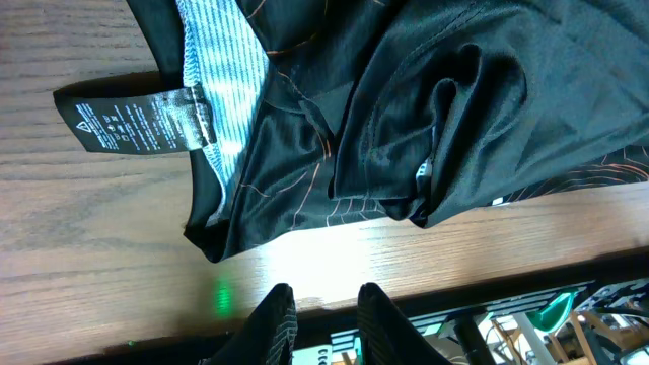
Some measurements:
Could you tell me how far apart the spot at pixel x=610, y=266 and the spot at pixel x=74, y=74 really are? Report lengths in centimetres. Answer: 50.6 cm
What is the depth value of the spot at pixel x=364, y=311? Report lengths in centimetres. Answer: 8.4 cm
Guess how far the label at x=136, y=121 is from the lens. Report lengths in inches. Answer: 5.4 in
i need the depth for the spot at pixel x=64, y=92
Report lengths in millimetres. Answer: 126 mm
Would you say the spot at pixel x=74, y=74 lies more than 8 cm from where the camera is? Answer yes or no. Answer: yes
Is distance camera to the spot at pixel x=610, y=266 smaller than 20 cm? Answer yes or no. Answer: no
